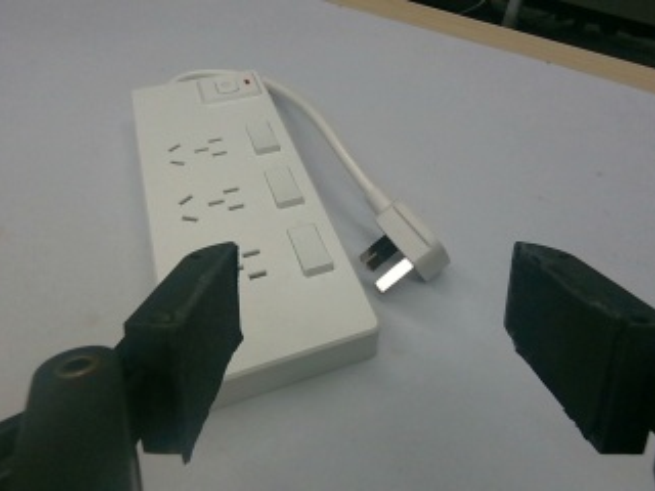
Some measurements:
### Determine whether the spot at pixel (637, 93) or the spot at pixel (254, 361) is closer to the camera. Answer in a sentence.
From the camera's viewpoint, the closer of the spot at pixel (637, 93) and the spot at pixel (254, 361) is the spot at pixel (254, 361).

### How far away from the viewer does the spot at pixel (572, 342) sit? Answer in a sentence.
The camera is separated from the spot at pixel (572, 342) by 8 centimetres.

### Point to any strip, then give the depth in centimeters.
(207, 185), 23 centimetres

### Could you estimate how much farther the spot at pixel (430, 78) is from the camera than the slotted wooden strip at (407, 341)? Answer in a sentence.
No slotted wooden strip in view, so I can't say.

